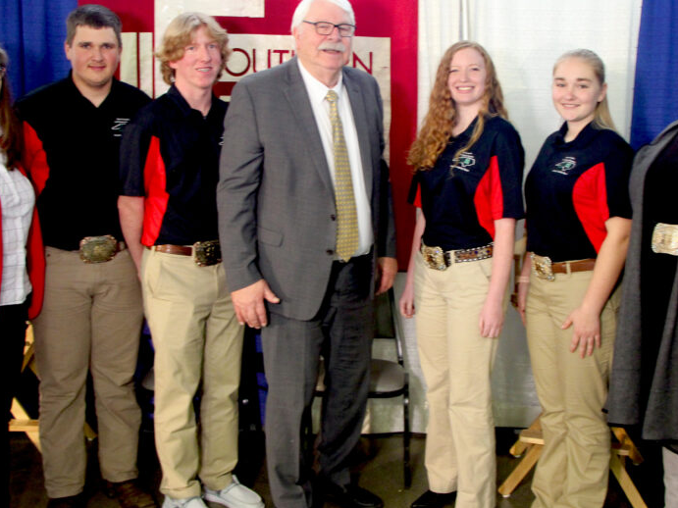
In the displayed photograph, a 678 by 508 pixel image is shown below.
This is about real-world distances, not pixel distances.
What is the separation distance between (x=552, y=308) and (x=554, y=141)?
57 centimetres

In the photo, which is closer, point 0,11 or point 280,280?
point 280,280

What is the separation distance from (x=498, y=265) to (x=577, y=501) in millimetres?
892

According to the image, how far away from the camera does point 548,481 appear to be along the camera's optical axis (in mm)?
2490

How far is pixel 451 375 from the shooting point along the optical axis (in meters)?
2.48

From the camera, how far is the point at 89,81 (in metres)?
2.56

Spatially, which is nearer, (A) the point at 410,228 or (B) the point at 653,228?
(B) the point at 653,228

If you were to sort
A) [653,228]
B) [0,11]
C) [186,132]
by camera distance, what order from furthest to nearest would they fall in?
[0,11]
[186,132]
[653,228]

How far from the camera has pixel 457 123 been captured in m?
2.46

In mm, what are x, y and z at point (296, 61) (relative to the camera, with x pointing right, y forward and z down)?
(-143, 2365, -658)

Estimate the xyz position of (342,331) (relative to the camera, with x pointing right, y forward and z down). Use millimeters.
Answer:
(15, 2488, 280)

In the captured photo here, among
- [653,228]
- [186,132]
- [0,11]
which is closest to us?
[653,228]

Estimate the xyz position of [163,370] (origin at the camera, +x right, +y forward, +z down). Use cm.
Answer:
(-63, 252, 42)

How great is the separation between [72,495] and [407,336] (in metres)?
1.65

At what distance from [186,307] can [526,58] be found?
1.91 meters

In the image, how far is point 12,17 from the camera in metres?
3.11

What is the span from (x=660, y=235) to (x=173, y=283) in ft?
5.32

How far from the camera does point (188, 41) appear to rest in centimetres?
243

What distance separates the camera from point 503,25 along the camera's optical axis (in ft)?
10.4

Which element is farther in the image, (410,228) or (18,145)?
(410,228)

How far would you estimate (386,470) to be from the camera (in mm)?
3069

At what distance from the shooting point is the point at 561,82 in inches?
89.3

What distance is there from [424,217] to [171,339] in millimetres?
1020
